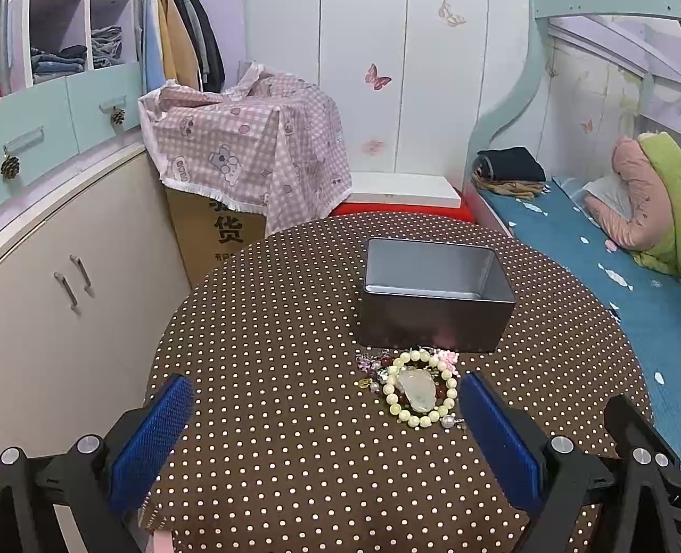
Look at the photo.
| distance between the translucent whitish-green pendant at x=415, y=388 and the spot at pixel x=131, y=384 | 96 centimetres |
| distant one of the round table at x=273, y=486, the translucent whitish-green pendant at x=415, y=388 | the translucent whitish-green pendant |
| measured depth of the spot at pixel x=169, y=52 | 87 centimetres |
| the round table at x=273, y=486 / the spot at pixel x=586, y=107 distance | 214 centimetres |
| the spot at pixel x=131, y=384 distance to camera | 85 centimetres |
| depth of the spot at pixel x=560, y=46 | 112 centimetres |
